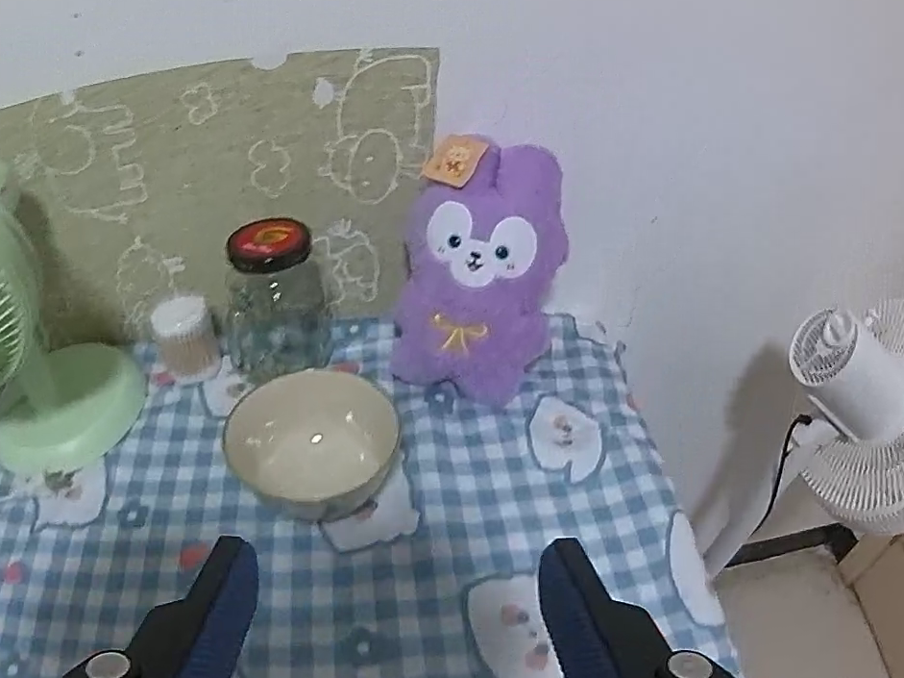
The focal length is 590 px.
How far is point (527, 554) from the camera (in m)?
0.413
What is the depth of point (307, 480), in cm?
43.8
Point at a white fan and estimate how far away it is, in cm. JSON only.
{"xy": [899, 384], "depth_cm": 46.8}
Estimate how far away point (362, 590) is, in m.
0.395
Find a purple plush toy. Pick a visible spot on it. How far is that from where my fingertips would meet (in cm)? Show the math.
Where the fingertips would meet: pixel (401, 563), depth ≈ 12.9 cm
Purple plush toy: pixel (488, 244), depth ≈ 45.6 cm
Ahead = object depth − fingertip depth = 45.6 − 12.9 = 32.7 cm
Right of the fingertips ≈ 7.2 cm
Down from the fingertips ≈ -15.9 cm
Total distance = √(ahead² + right² + down²) = √(32.7² + 7.2² + (-15.9)²) = 37.1 cm
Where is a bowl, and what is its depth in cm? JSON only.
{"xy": [312, 439], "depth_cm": 45.4}
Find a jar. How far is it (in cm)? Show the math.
Position in the image: (280, 318)
Opposite edges: (228, 308), (323, 286)
Apparent span = √((323 − 228)² + (308 − 286)²) = 98 px
True span ≈ 8.2 cm
Distance = focal length × true span / apparent span = 590 × 8.2 / 98 = 49.4 cm
